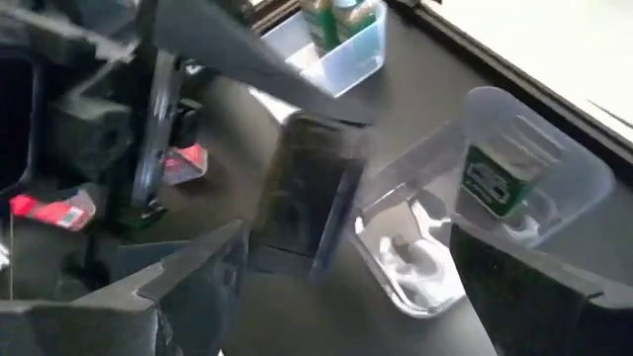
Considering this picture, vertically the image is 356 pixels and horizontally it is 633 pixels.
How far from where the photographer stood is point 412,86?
0.44m

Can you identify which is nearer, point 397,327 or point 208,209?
point 397,327

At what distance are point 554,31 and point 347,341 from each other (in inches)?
17.92

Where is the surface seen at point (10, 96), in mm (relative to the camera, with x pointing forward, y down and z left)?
(95, -25, 93)

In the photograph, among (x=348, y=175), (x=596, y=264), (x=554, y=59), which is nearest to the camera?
(x=348, y=175)

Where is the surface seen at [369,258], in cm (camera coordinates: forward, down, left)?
(34.9, 8.5, -5.2)

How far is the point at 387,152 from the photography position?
1.313 feet

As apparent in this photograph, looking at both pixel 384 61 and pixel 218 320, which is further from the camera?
pixel 384 61

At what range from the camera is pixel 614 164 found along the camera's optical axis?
1.049 feet

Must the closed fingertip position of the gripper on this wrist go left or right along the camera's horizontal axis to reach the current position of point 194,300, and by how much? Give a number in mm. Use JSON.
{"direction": "left", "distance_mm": 40}

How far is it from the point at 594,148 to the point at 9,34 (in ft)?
1.45

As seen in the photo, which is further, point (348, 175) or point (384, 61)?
point (384, 61)

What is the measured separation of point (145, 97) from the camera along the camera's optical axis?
0.421 feet

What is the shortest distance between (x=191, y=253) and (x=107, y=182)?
2.81 inches

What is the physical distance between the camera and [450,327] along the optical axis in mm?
299

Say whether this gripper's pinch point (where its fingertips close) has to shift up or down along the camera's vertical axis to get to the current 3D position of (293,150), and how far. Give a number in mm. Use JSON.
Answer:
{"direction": "up", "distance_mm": 28}

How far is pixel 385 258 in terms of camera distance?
1.129ft

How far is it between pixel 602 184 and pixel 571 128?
127 mm

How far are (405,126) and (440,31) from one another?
0.16 meters

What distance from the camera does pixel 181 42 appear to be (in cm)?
10.5

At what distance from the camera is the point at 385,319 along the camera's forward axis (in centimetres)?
31.8

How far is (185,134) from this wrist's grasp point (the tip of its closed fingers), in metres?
0.09

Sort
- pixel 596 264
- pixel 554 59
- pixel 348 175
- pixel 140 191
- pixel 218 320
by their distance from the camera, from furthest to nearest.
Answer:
pixel 554 59, pixel 596 264, pixel 140 191, pixel 348 175, pixel 218 320

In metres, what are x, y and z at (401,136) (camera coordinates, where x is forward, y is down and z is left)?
(0.406, -0.055, -0.101)

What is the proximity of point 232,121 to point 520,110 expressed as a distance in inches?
15.23

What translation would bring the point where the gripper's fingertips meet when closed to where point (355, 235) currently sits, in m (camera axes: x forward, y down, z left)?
(0.256, 0.044, -0.028)

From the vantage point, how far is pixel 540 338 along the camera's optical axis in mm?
68
